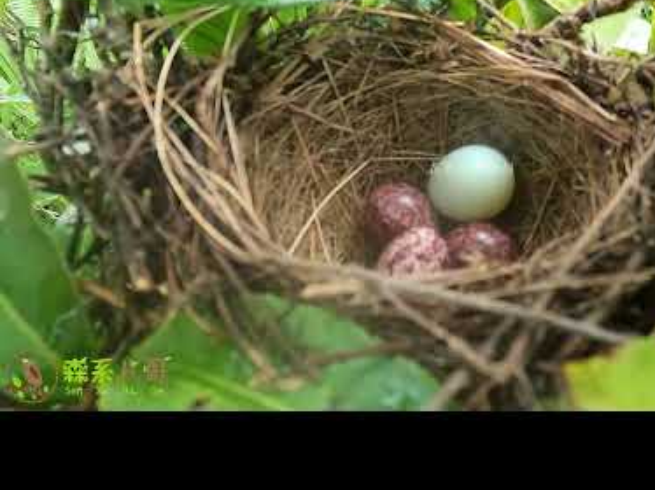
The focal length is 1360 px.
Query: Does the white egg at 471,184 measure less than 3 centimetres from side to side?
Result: Yes
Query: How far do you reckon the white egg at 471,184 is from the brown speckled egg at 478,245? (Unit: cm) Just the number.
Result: 1.9
